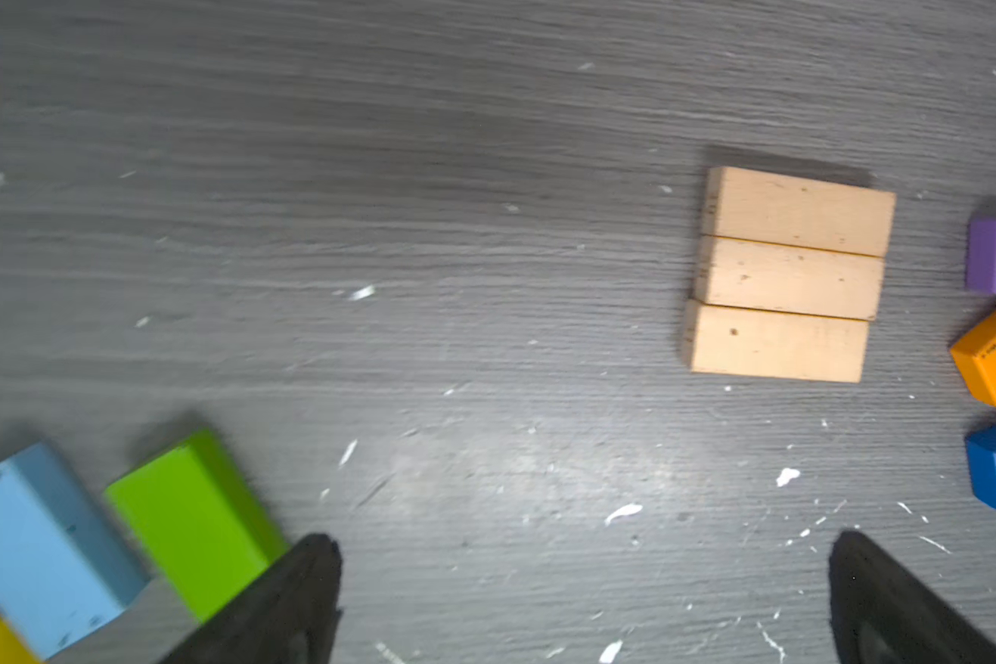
<question>Relative to the gripper in the camera image, which side does the green brick located at (189, 507) leave unoccupied, right or left?</question>
<answer>right</answer>
<question>Seen from the camera, does reaching the plain tan block located at (733, 340) from its left put the hand between the green brick located at (189, 507) and the plain tan block located at (733, 340)?</question>
<answer>yes</answer>
<question>If you cut the picture in two and binned the half without the plain tan block located at (733, 340), which half, left or right, did you bin?</question>
<answer>left</answer>
